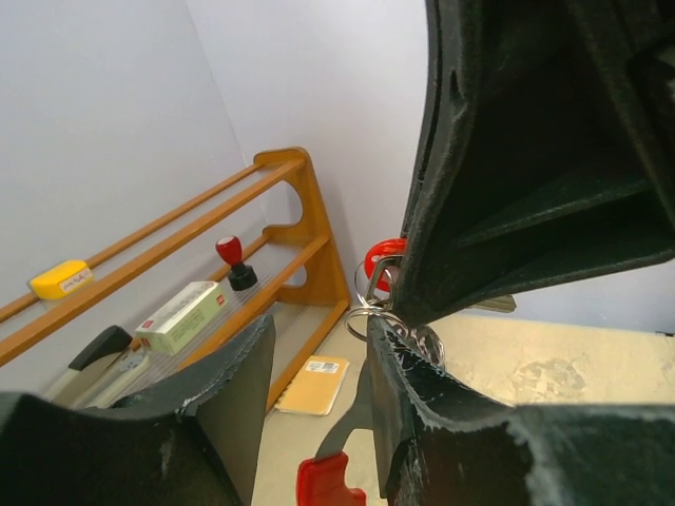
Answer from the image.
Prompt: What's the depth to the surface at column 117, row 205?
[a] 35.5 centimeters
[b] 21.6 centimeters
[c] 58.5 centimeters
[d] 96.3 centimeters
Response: [c] 58.5 centimeters

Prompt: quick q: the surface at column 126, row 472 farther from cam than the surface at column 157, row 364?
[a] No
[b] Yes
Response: [a] No

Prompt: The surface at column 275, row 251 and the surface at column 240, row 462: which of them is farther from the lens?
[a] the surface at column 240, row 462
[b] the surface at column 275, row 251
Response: [b] the surface at column 275, row 251

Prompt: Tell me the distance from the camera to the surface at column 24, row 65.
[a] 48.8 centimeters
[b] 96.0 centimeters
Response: [a] 48.8 centimeters

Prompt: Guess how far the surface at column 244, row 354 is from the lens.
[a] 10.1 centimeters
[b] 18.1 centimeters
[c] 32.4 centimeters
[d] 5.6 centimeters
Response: [a] 10.1 centimeters

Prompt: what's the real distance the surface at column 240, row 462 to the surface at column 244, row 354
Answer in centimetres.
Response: 2.4 centimeters.

